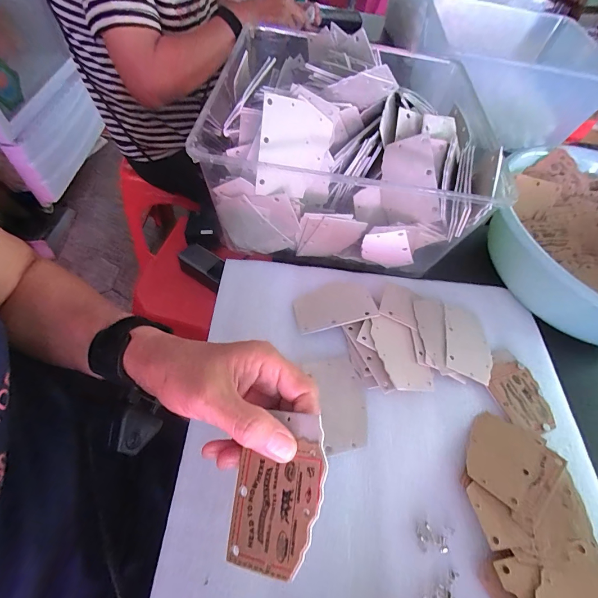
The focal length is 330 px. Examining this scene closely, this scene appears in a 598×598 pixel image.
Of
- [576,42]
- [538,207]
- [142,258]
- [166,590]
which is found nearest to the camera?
[166,590]

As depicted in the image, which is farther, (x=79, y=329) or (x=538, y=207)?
(x=538, y=207)

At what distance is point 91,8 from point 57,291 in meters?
0.554

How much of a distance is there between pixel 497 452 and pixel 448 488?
59 millimetres

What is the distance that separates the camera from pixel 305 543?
0.177 metres

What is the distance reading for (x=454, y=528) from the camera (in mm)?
264

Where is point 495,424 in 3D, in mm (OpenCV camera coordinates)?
(188, 120, 314)

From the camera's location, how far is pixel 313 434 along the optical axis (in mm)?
198

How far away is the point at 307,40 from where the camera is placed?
44.4cm

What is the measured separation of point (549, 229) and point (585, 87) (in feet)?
0.868

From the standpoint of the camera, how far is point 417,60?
459 millimetres

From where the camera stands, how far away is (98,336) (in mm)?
249

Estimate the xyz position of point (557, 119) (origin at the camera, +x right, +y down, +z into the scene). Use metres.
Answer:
(0.450, -0.313, 0.571)

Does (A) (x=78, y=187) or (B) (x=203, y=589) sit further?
(A) (x=78, y=187)

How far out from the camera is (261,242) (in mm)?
382

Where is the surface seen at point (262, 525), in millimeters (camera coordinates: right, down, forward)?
(-21, 131, 189)

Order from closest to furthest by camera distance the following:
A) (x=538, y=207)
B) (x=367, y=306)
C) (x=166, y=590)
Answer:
(x=166, y=590) → (x=367, y=306) → (x=538, y=207)

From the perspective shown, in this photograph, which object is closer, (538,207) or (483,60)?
(538,207)

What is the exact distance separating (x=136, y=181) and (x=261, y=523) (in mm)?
970

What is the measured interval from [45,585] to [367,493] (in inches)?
9.77

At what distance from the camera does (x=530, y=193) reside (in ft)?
1.420

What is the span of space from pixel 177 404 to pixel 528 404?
0.331 meters

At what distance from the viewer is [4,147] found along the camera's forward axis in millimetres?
1077
